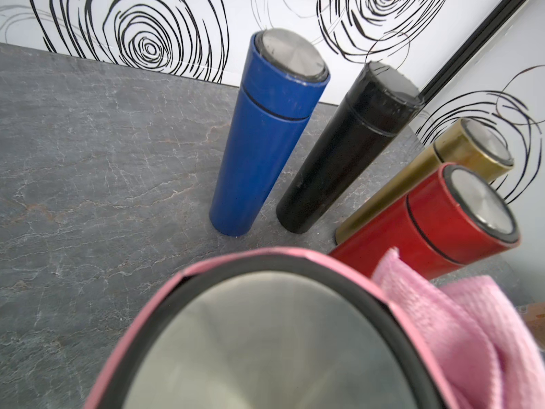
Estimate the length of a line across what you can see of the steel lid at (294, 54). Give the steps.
Physical size ≈ 5.7 cm
Edges: (258, 33), (328, 75)
Size in the image = √((328 - 258)² + (75 - 33)²) = 82 px
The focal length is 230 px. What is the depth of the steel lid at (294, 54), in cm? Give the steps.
Depth = focal length × physical size / size in the image = 230 × 5.7 / 82 = 16.0 cm
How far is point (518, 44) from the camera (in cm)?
54.0
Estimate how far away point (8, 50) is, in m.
0.355
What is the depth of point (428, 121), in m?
0.730
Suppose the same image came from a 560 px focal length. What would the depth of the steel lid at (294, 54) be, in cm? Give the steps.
Depth = focal length × physical size / size in the image = 560 × 5.7 / 82 = 38.9 cm
